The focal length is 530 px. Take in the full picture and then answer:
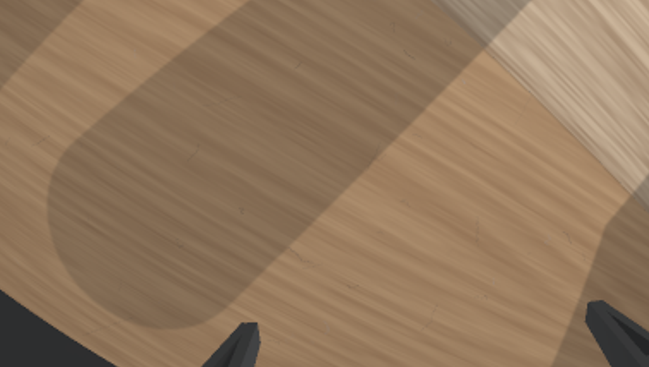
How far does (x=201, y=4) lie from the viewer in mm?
194

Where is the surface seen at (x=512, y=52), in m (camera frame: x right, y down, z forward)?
(0.072, -0.049, 0.191)

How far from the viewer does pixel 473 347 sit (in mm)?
232

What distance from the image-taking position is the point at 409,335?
23.2 cm

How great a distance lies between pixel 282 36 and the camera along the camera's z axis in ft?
0.64

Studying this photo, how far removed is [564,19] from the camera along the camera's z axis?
185 mm

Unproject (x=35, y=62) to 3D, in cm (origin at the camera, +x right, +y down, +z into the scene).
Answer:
(-12.7, -4.9, 20.5)

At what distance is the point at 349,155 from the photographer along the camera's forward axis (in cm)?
20.8

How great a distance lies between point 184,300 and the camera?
23.4cm

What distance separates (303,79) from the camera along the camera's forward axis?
0.20 meters

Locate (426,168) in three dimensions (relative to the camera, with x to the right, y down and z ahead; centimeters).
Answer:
(4.0, -0.6, 20.8)

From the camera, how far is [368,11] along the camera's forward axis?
0.19 m
